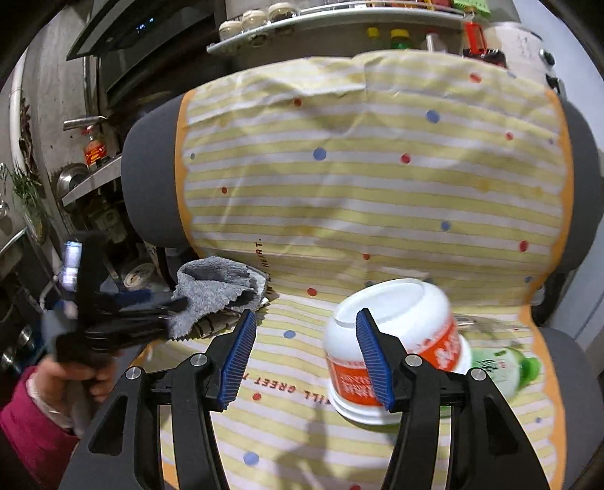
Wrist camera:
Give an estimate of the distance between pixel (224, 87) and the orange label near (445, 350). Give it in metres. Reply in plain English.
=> The segment joining pixel (224, 87) and the orange label near (445, 350) has a length of 0.410 metres.
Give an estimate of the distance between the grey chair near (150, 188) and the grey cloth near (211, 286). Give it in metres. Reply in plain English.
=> The segment joining the grey chair near (150, 188) and the grey cloth near (211, 286) has a length of 0.219 metres.
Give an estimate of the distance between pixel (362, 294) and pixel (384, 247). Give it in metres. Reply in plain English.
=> The segment joining pixel (362, 294) and pixel (384, 247) has a length of 0.080 metres.
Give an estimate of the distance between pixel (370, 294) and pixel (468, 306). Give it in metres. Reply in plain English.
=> The segment joining pixel (370, 294) and pixel (468, 306) has a length of 0.195 metres.
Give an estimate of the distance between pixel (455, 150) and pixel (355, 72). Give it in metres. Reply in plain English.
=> The segment joining pixel (455, 150) and pixel (355, 72) has a length of 0.138 metres.
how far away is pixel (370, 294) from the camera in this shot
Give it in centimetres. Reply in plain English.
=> From the viewpoint of this photo, pixel (370, 294) is 20.5 centimetres away.
